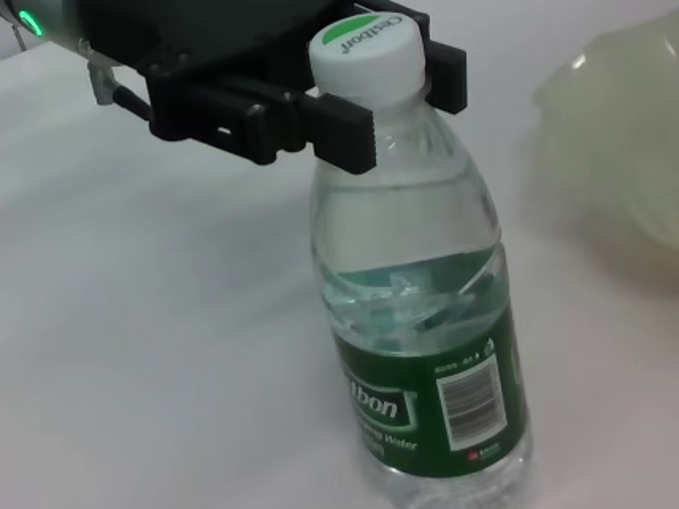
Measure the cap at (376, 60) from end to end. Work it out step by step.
Actual span: about 3.2 cm
Edge pixels: (313, 70), (425, 54)
Span in the image = sqrt((425 - 313)^2 + (70 - 54)^2) = 113 px
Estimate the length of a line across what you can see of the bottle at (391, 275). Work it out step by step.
Actual span: about 5.7 cm
Edge pixels: (322, 290), (503, 251)
Span in the image = sqrt((503 - 322)^2 + (290 - 251)^2) = 185 px
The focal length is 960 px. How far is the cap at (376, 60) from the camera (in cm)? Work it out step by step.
Depth = focal length * actual span / span in the image = 960 * 3.2 / 113 = 27.2 cm
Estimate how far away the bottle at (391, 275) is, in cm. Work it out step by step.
Depth = focal length * actual span / span in the image = 960 * 5.7 / 185 = 29.6 cm
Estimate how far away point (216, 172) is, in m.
0.598
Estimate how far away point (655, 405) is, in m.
0.359
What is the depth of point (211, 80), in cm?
30.1
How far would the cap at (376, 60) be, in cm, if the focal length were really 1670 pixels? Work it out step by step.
Depth = focal length * actual span / span in the image = 1670 * 3.2 / 113 = 47.3 cm
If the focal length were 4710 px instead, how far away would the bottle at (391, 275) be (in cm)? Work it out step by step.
Depth = focal length * actual span / span in the image = 4710 * 5.7 / 185 = 145.1 cm
